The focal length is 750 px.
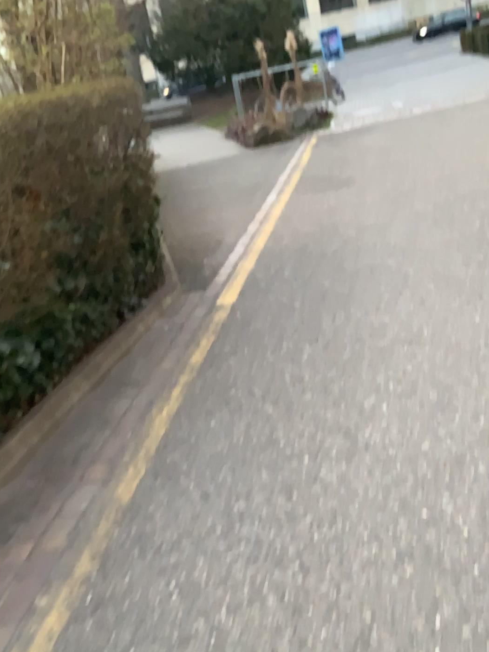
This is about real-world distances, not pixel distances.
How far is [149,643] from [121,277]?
2.98 meters

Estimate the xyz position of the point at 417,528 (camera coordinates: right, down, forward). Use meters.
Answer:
(0.54, 0.63, 2.29)

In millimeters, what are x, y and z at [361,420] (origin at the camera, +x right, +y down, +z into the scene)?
(483, 390, 3062)

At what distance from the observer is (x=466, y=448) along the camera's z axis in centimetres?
266

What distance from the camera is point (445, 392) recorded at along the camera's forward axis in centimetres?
312

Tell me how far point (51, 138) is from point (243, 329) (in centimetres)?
153

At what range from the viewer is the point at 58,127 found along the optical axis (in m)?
3.89

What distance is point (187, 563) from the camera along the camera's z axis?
2.39 m

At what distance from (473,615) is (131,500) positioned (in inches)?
56.2

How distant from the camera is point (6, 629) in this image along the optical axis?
2288 mm

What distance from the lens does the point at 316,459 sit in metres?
2.85

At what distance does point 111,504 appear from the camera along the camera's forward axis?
113 inches

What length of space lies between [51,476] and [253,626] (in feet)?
4.80

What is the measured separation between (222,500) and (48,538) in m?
0.66

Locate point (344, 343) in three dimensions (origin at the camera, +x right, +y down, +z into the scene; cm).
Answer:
(53, 9, 393)

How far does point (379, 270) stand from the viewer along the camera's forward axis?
4980 millimetres

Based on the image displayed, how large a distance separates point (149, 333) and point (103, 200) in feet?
2.80

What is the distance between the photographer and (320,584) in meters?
2.14
